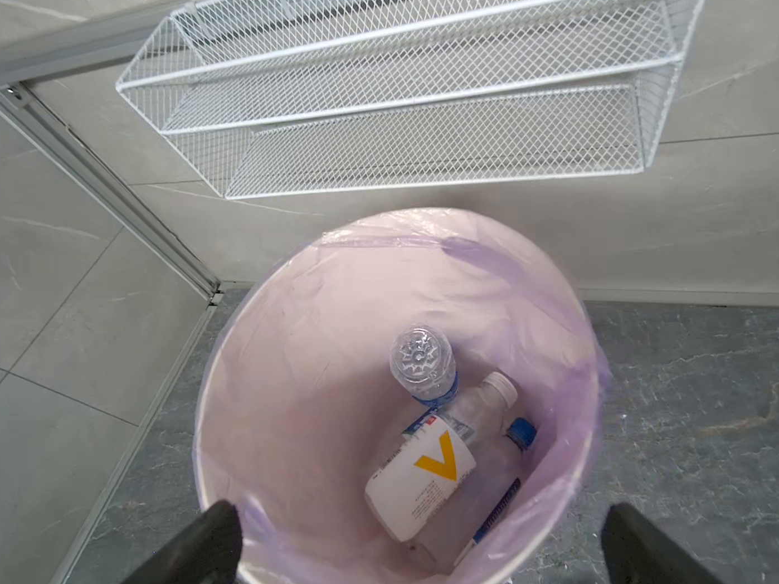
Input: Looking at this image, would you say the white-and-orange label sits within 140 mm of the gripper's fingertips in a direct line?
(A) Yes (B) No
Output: B
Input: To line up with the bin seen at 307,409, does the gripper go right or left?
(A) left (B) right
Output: A
